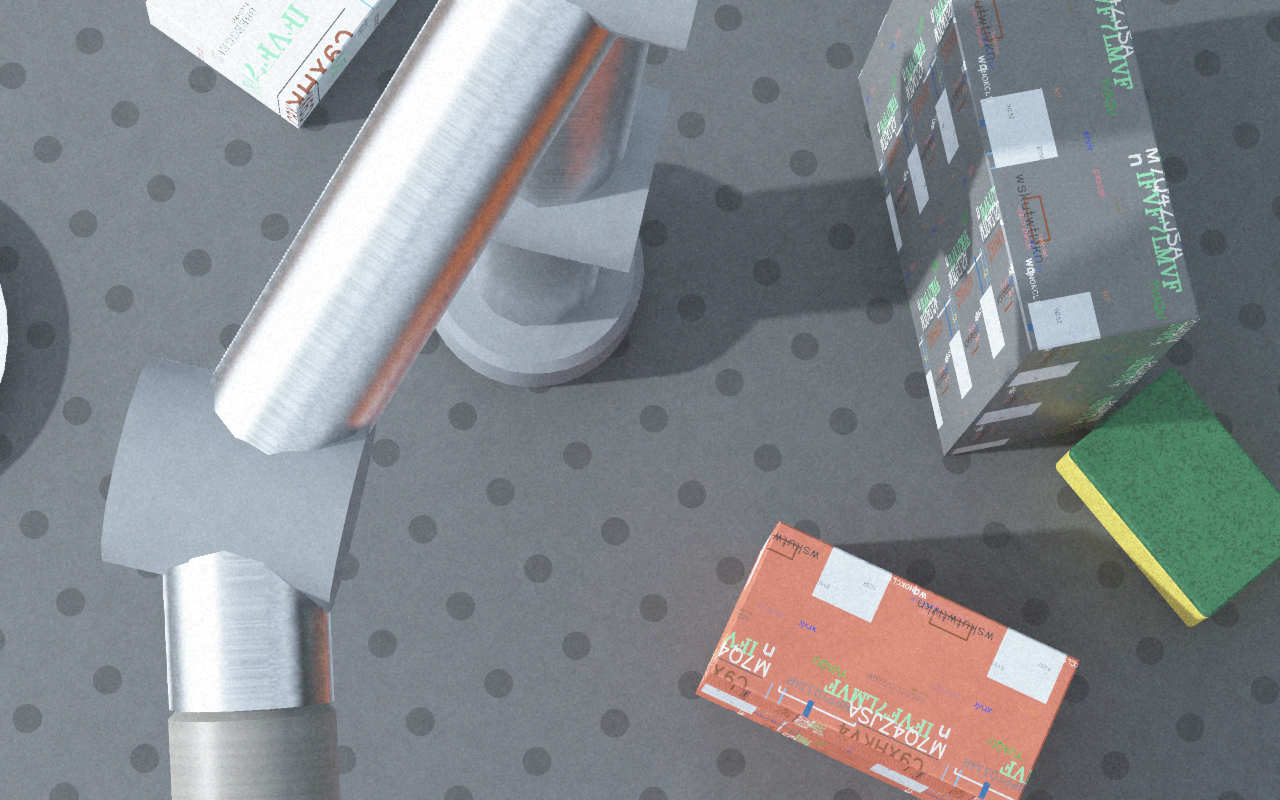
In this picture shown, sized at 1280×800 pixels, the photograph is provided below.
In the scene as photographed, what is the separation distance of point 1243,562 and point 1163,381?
80 millimetres

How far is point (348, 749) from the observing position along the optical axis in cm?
140.1

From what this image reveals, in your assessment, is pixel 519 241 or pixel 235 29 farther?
pixel 235 29

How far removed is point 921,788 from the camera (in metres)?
1.383

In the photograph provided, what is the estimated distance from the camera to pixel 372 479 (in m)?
1.423

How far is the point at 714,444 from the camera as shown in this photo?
1.435 metres

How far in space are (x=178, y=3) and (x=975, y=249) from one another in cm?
35.3

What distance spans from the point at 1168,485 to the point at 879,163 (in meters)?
0.181

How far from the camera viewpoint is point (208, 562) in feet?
3.558

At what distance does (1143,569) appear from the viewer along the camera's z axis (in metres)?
1.430

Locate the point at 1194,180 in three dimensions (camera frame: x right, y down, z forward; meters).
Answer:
(0.233, -0.092, 1.470)

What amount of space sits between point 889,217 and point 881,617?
0.193 m

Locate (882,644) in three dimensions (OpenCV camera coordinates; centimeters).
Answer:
(9.3, 9.4, 134.8)

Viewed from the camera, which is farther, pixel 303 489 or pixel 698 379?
pixel 698 379

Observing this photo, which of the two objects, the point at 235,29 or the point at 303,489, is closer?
the point at 303,489

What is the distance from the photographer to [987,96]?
4.116 feet

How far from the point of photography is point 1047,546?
4.710ft

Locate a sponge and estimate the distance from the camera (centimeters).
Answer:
(1178, 497), 140.6 centimeters
